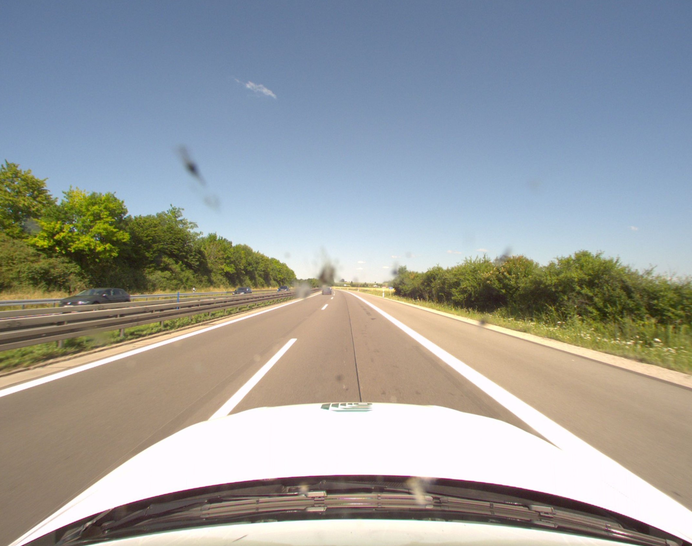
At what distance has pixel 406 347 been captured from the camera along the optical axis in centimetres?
762

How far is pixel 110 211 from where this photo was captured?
1247 inches

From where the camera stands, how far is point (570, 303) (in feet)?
39.2

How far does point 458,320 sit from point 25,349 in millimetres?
13617

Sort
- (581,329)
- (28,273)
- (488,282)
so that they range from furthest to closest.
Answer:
(28,273) > (488,282) > (581,329)

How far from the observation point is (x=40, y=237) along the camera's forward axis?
2759 centimetres

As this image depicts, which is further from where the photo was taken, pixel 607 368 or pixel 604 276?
pixel 604 276

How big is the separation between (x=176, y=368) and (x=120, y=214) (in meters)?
33.9

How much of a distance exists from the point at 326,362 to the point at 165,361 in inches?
135

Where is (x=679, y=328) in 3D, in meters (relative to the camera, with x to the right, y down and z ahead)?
(8.81, 1.47, 8.40)

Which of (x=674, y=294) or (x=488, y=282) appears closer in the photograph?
(x=674, y=294)

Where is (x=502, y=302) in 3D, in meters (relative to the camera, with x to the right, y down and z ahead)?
(8.97, 1.67, 18.11)

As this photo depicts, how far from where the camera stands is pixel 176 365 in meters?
6.16

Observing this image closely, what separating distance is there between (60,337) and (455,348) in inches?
350

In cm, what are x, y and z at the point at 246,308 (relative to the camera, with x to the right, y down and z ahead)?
(-652, 230, 2050)

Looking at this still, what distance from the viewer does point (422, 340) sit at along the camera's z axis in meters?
8.68

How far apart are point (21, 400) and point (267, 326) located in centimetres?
805

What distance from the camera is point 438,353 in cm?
694

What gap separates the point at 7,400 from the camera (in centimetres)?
421

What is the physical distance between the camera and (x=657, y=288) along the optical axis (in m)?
9.57

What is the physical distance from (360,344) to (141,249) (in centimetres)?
4180

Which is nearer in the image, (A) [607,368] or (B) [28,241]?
(A) [607,368]

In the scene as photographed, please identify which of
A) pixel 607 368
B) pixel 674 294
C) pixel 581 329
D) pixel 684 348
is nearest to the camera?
pixel 607 368
